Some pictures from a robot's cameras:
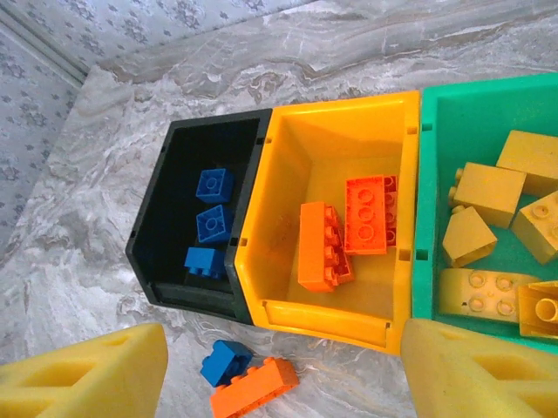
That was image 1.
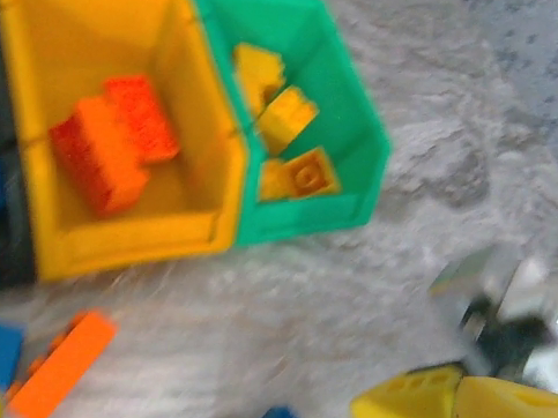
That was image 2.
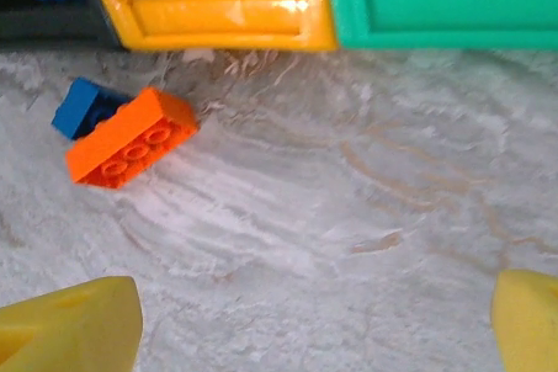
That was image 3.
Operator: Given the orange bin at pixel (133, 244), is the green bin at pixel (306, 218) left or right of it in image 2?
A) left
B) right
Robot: B)
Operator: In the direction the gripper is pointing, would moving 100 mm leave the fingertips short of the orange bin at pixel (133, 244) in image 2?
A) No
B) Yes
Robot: B)
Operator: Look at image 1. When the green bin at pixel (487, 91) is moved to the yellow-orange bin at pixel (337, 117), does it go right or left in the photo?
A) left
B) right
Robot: A)
